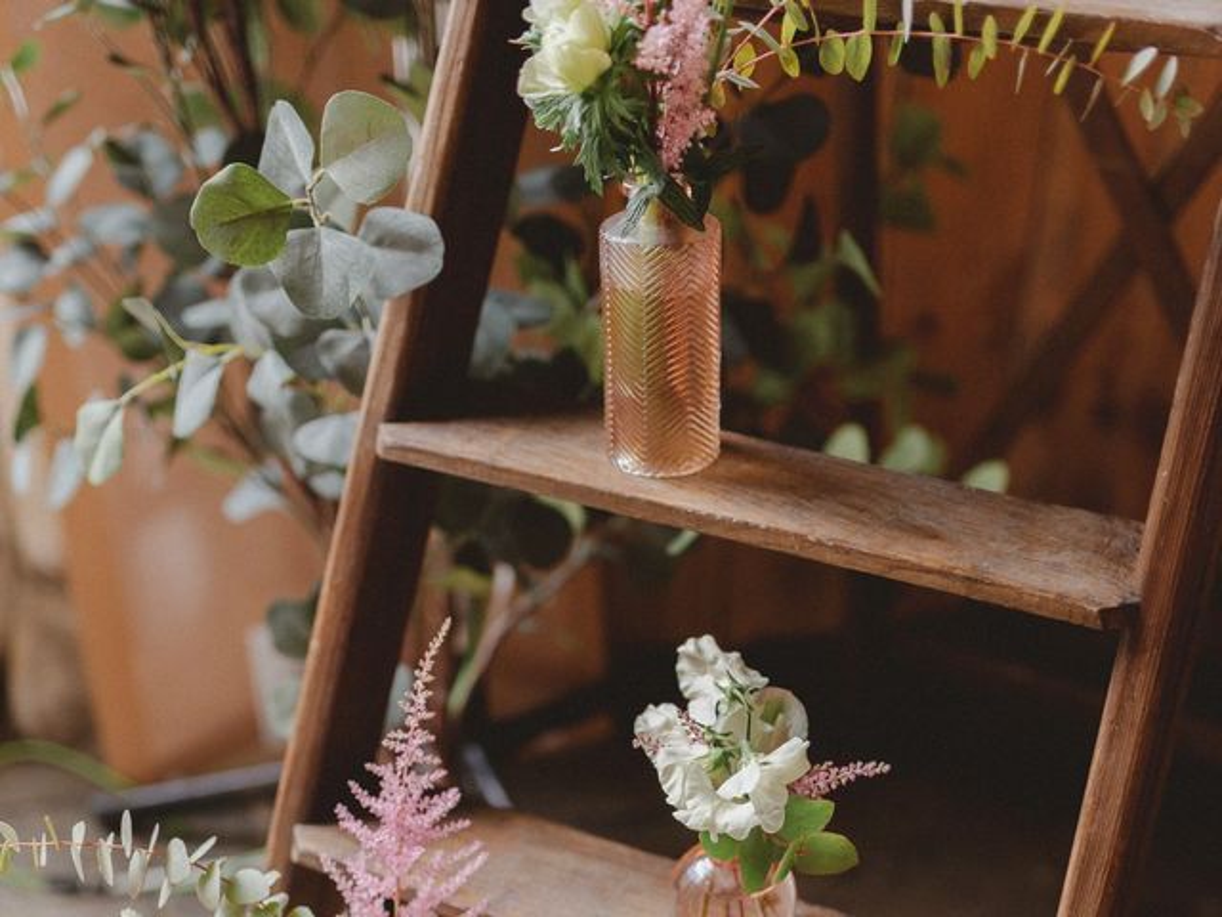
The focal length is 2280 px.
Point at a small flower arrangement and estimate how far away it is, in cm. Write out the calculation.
Pixel: (747, 770)
Edge pixels: (678, 650), (820, 874)
Apparent span = sqrt((820 - 678)**2 + (874 - 650)**2) = 265 px
True span ~ 12.7 cm
Depth = focal length * true span / apparent span = 2280 * 12.7 / 265 = 109.3 cm
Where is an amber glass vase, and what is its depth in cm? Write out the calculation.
Pixel: (661, 342)
Edge pixels: (657, 203), (665, 476)
Apparent span = sqrt((665 - 657)**2 + (476 - 203)**2) = 273 px
True span ~ 13.6 cm
Depth = focal length * true span / apparent span = 2280 * 13.6 / 273 = 113.6 cm
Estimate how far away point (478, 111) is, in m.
1.163
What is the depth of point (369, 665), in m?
1.269
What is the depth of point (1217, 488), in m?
1.022
